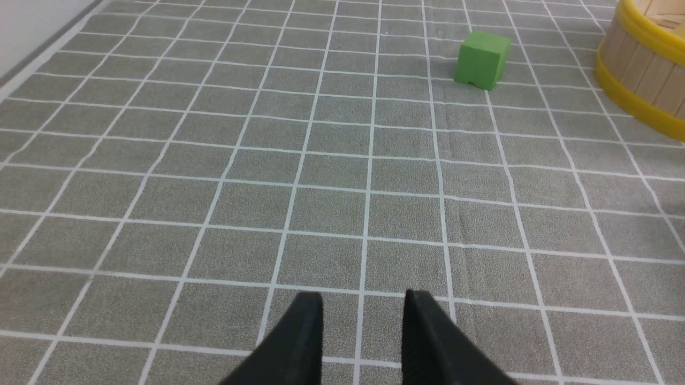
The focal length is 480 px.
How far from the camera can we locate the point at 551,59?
17.78 inches

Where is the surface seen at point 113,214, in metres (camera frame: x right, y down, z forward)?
(-0.135, 0.009, 0.281)

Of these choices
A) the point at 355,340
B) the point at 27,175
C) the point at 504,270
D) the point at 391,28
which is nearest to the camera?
the point at 355,340

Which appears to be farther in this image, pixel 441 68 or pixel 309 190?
pixel 441 68

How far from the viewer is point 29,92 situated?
37.3 cm

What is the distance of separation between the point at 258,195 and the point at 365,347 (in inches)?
4.74

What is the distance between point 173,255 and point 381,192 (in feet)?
0.420

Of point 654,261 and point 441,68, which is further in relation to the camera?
point 441,68

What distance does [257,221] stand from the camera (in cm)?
28.3

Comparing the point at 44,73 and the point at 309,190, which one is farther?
the point at 44,73

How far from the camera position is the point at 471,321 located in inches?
9.44

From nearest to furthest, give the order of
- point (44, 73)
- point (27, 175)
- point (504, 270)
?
point (504, 270), point (27, 175), point (44, 73)

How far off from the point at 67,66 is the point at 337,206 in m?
0.277

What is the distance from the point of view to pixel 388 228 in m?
0.283

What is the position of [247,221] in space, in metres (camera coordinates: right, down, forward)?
(-0.057, 0.014, 0.282)

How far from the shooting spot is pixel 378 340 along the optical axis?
9.01 inches

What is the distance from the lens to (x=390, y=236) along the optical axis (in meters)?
0.279

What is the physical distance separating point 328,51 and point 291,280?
260mm

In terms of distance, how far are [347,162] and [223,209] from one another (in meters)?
0.088

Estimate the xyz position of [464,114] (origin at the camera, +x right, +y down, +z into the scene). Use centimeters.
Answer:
(9.2, -6.6, 37.6)

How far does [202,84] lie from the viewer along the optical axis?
1.288 feet

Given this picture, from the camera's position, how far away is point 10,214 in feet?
0.911

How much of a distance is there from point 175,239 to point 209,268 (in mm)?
30
